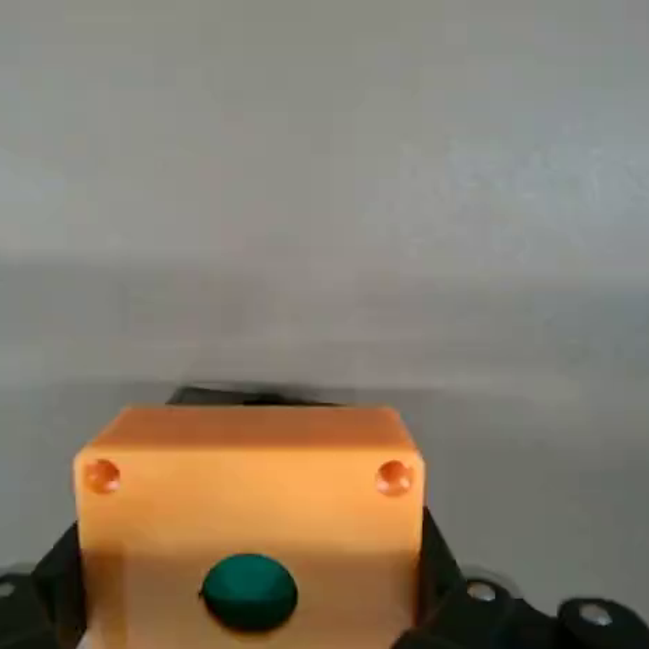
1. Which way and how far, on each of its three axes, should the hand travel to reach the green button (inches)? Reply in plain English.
Roughly 0.0 inches to the left, 0.0 inches down and 1.4 inches back.
